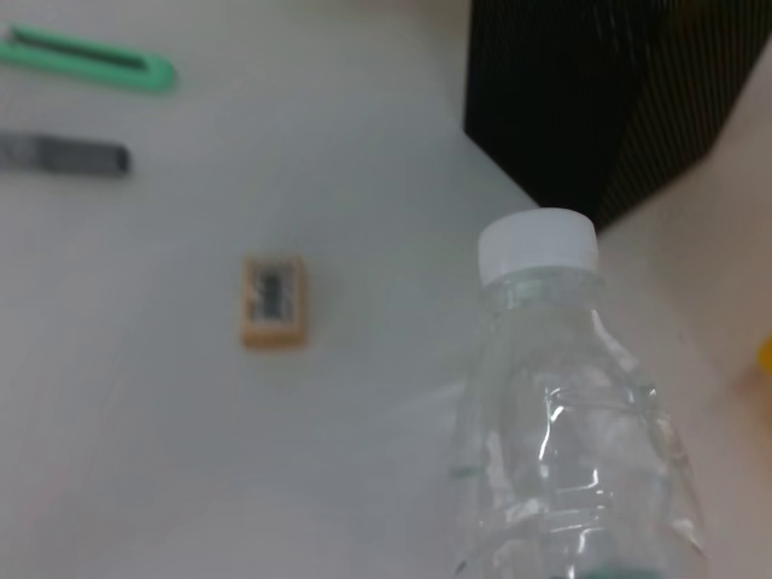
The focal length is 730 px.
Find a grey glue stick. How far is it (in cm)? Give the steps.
Location: (60, 156)
Edge pixels: (64, 174), (66, 138)
Apparent size = √((66 − 64)² + (174 − 138)²) = 36 px
Physical size ≈ 1.5 cm
Distance from the camera = focal length × physical size / apparent size = 730 × 1.5 / 36 = 30.4 cm
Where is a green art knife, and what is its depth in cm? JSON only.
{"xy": [91, 62], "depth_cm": 32.2}
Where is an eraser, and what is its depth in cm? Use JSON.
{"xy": [274, 300], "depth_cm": 26.0}
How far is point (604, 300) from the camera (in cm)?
26.9
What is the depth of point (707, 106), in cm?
25.3
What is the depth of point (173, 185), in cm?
30.1
